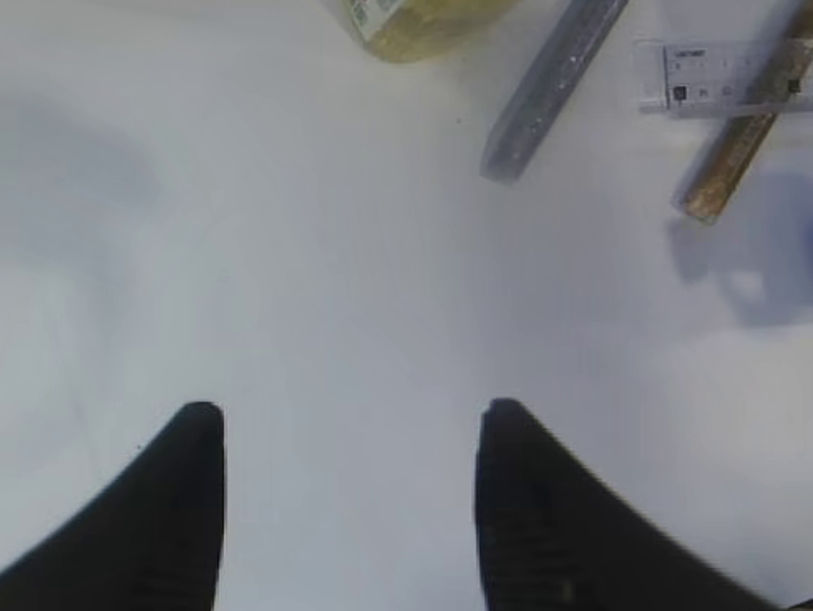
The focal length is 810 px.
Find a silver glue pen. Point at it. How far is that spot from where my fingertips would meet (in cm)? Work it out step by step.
Where the fingertips would meet: pixel (353, 456), depth ≈ 12.0 cm
Silver glue pen: pixel (586, 27), depth ≈ 32.8 cm
Forward = object depth - fingertip depth = 32.8 - 12.0 = 20.8 cm
Right of the fingertips ≈ 9.7 cm
Down from the fingertips ≈ -11.7 cm
Total distance = sqrt(forward^2 + right^2 + down^2) = sqrt(20.8^2 + 9.7^2 + (-11.7)^2) = 25.8 cm
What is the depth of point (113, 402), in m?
0.301
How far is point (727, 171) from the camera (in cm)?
33.9
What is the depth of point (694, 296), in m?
0.341
